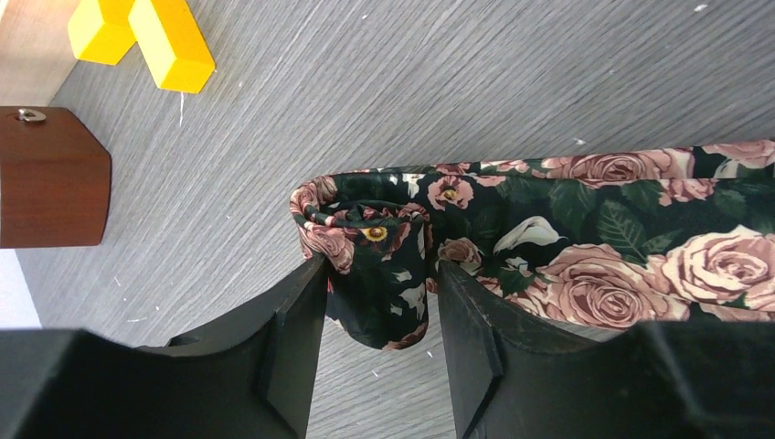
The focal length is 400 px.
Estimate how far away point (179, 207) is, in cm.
26.9
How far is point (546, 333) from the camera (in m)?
0.077
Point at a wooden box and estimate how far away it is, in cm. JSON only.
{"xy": [55, 159], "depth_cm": 29.0}
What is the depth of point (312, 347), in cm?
12.0
